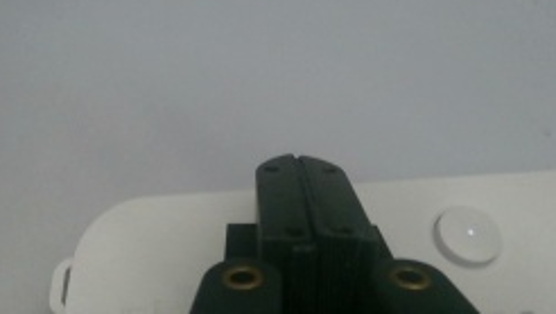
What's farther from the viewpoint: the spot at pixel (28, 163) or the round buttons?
I'd go with the spot at pixel (28, 163).

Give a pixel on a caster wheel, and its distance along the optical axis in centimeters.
I can't answer that: there isn't a caster wheel in the photo.

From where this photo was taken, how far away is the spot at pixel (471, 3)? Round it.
Somewhere near 23 cm.

